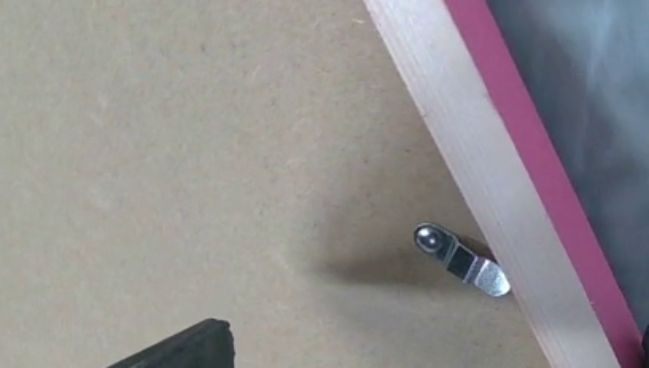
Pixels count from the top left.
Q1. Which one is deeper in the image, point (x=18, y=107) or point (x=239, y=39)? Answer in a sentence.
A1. The farther one is point (x=18, y=107).

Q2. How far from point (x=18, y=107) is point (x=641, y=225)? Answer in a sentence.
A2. That's roughly 17.0 centimetres.

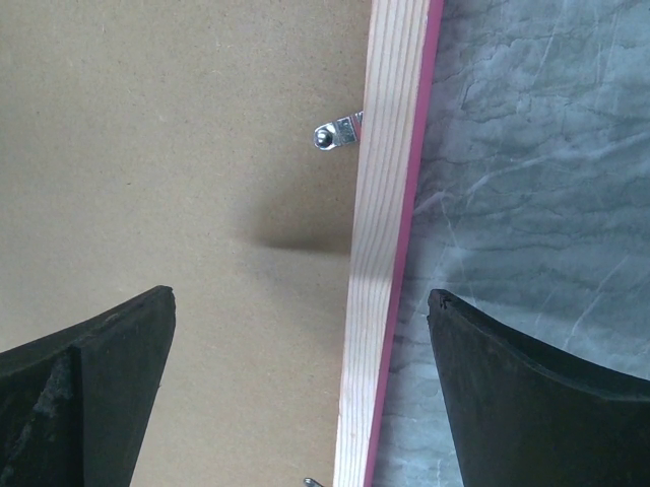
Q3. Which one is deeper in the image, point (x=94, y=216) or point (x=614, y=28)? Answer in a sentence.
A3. The farther one is point (x=94, y=216).

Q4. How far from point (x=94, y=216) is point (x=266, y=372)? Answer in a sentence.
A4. That's roughly 11.0 centimetres.

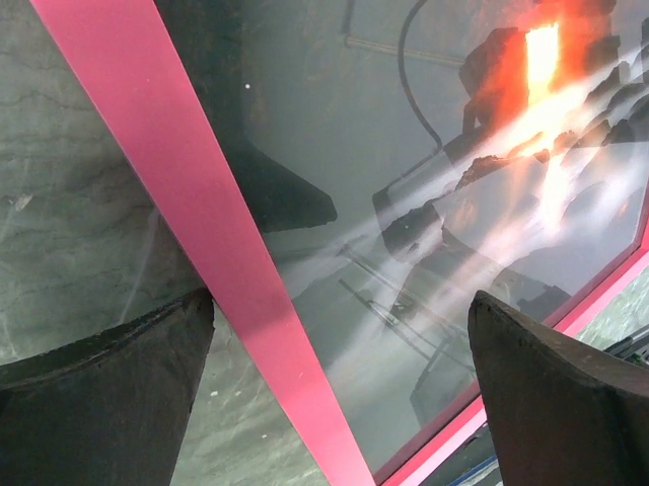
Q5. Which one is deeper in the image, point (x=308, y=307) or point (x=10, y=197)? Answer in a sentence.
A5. The farther one is point (x=308, y=307).

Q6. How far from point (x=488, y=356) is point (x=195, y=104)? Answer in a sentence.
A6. That's roughly 10.3 centimetres.

